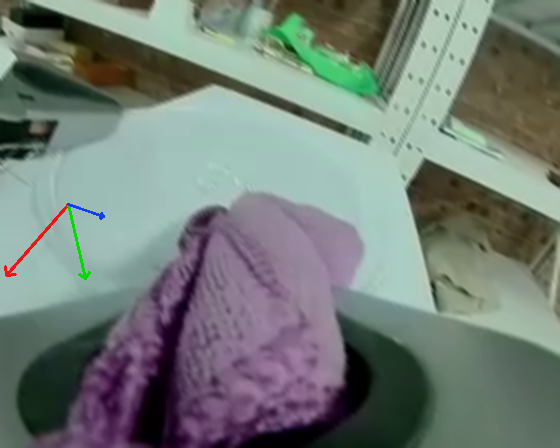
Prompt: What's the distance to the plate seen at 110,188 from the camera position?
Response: roughly 19.1 centimeters

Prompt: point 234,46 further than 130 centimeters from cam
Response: nope

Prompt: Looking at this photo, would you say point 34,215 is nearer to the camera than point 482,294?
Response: yep

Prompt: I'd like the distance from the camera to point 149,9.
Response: roughly 71.2 centimeters

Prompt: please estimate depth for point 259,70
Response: roughly 54.6 centimeters

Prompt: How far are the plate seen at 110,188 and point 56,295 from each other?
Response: roughly 8.5 centimeters

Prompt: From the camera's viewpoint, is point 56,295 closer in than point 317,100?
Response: yep

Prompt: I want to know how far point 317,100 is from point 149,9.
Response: roughly 61.9 centimeters

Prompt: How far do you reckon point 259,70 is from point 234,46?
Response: roughly 11.4 centimeters

